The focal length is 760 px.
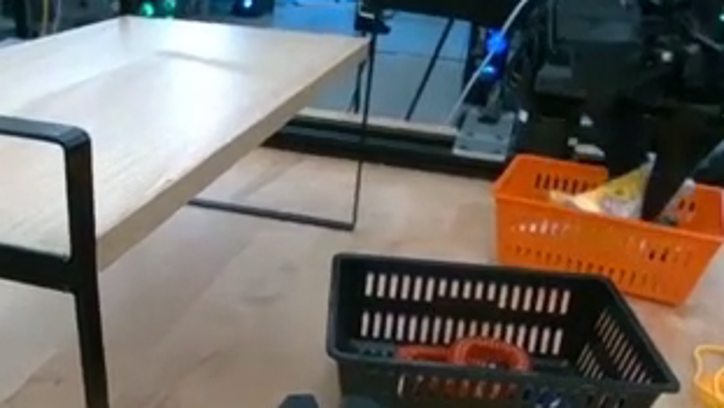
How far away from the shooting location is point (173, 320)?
0.45 meters

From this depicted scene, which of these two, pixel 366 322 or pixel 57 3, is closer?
pixel 366 322

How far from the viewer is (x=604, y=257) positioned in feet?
1.76

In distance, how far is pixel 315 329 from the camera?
18.04 inches

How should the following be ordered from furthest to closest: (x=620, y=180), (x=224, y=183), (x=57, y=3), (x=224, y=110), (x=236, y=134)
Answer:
1. (x=57, y=3)
2. (x=224, y=183)
3. (x=620, y=180)
4. (x=224, y=110)
5. (x=236, y=134)

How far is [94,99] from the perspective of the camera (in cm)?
34.9

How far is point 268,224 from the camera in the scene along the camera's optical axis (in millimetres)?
600

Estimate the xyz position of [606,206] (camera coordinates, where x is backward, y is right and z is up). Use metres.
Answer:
(-0.565, 0.170, -0.003)

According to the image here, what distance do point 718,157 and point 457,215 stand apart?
0.25 meters

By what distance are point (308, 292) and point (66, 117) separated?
8.94 inches

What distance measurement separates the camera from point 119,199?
0.769 ft

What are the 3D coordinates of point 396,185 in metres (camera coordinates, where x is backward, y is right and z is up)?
(-0.713, 0.029, 0.016)

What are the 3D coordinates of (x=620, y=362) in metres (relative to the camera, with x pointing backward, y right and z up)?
(-0.390, 0.127, -0.080)

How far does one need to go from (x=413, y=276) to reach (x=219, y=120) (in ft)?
0.51

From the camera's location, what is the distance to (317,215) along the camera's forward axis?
62.9 centimetres

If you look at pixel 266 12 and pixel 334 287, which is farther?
pixel 266 12

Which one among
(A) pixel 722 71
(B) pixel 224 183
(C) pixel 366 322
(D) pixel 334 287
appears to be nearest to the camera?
(D) pixel 334 287

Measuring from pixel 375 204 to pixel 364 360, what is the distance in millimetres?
338

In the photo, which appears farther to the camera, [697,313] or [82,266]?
[697,313]

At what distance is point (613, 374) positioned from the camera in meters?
0.39

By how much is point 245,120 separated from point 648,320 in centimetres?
31.5

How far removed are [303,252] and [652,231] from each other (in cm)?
23.3

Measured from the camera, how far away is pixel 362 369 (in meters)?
0.34
